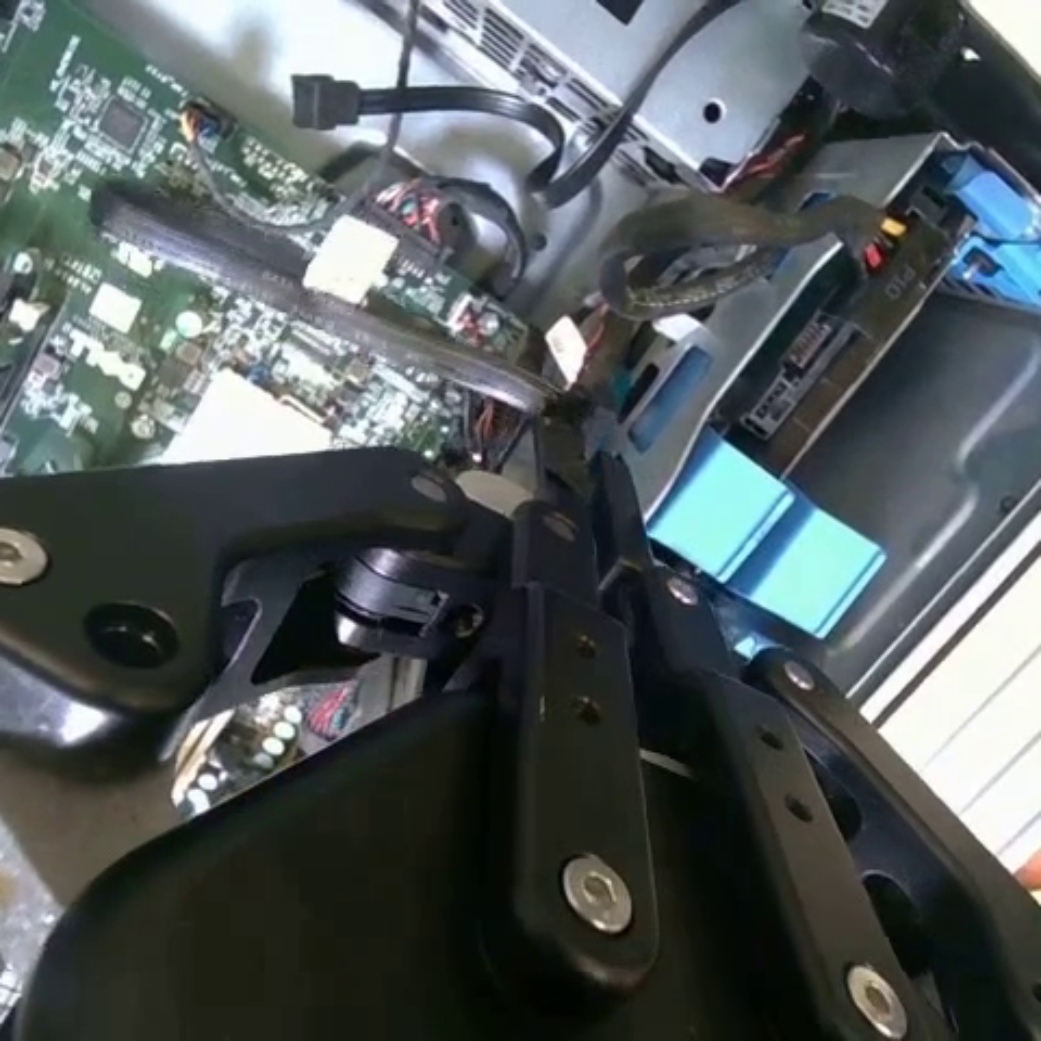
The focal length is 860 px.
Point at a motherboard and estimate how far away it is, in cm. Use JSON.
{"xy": [24, 345], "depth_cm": 28.0}
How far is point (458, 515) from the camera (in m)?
0.110
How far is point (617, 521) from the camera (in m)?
0.138
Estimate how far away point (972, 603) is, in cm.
19.0
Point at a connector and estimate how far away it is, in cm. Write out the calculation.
Position in the image: (328, 103)
Opposite edges: (293, 101), (361, 101)
Span in the image = 361 - 293 = 68 px
Actual span ≈ 1.9 cm
Distance = focal length * actual span / span in the image = 860 * 1.9 / 68 = 24.0 cm
